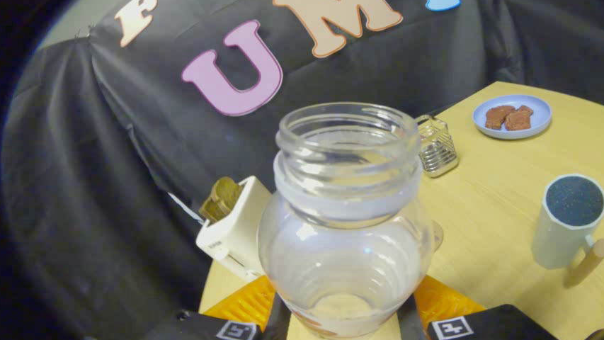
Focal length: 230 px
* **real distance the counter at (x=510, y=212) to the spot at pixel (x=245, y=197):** 446mm
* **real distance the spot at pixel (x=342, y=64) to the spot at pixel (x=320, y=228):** 678mm
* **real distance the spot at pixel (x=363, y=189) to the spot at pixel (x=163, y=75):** 846mm
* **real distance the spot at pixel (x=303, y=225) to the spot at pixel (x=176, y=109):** 777mm
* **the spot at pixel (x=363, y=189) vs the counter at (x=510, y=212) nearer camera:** the spot at pixel (x=363, y=189)
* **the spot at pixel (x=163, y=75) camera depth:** 625mm
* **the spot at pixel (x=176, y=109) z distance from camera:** 674mm
